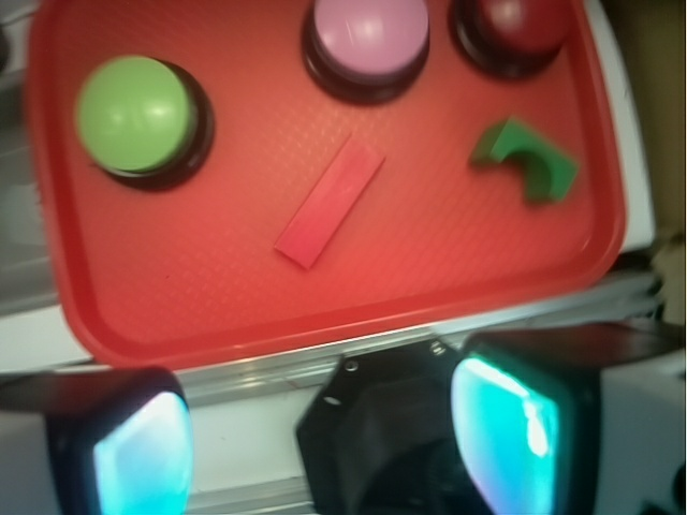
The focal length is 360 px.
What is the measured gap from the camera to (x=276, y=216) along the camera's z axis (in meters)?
0.24

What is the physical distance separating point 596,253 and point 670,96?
14.0cm

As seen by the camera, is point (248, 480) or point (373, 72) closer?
point (373, 72)

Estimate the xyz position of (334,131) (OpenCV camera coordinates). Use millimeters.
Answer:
(6, -90, 242)

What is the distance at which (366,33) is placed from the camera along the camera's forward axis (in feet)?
0.66

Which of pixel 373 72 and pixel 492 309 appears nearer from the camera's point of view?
pixel 373 72

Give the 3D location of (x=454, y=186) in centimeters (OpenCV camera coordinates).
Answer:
(9.2, -5.5, 25.2)

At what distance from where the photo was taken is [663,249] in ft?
0.88

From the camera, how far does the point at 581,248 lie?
10.40 inches

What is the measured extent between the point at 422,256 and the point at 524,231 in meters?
0.08

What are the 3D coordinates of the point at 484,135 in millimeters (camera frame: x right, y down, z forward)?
(112, -90, 245)

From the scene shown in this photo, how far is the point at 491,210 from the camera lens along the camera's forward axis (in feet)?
0.84

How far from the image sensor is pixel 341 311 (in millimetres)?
251

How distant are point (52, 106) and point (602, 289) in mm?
425

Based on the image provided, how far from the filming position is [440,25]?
242 millimetres

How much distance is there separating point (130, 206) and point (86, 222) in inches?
1.30

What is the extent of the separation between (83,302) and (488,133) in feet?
0.99

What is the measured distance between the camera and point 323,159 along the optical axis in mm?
243

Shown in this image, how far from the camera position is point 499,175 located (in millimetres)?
254

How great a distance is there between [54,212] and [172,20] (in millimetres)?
152
